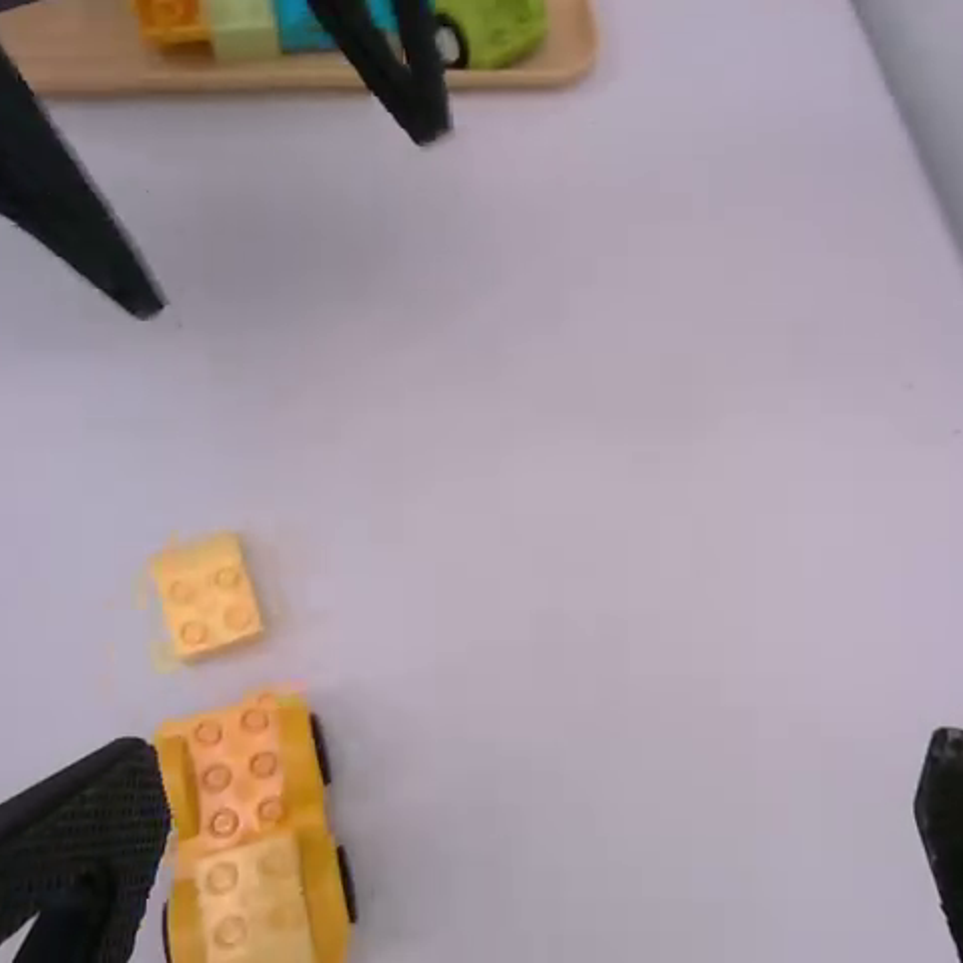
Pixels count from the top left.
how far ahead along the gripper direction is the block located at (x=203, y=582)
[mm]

The block located at (x=203, y=582): 187mm.

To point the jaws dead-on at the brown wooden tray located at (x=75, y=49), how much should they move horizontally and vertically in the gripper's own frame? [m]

In gripper coordinates, pointing the fingers straight at the brown wooden tray located at (x=75, y=49) calls for a shift of 0.226m left and 0.101m up.

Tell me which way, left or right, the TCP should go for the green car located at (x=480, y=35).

Pretty sure it's left.

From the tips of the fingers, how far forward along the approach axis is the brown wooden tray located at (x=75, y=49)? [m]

Approx. 0.363m.

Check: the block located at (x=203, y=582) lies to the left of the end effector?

yes

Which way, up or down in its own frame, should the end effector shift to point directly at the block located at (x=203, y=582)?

In the end effector's frame, pointing straight at the block located at (x=203, y=582) requires the gripper to move down.

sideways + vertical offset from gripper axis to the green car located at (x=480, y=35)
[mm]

In the gripper's own frame, pointing the fingers straight at the green car located at (x=480, y=35) calls for a shift of 30mm left and 108mm up.

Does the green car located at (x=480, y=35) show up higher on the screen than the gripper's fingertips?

Yes.

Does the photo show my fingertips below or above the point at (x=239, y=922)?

The fingertips appear above the point at (x=239, y=922) in the photo.

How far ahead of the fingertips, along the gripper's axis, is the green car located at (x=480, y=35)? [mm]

Roughly 396mm ahead of the tips.

